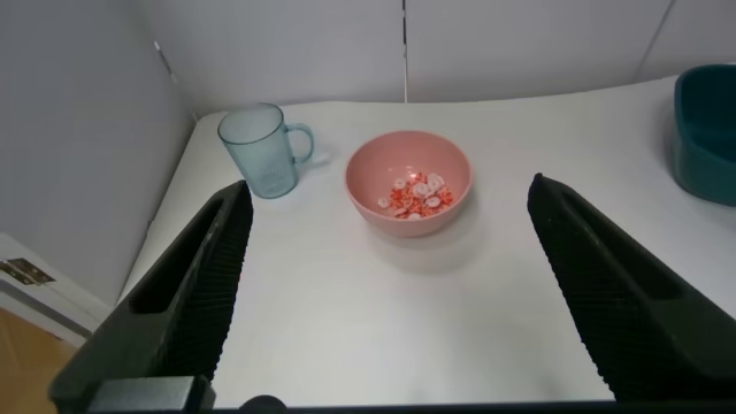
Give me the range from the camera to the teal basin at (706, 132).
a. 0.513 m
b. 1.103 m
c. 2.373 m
a
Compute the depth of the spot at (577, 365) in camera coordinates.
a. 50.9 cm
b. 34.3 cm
b
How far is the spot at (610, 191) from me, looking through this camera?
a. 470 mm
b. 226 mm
a
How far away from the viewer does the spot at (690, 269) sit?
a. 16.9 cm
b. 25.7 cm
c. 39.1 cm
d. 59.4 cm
c
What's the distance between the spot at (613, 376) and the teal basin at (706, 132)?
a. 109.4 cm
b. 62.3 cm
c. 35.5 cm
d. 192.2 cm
b
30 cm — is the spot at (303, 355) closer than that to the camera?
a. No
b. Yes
a
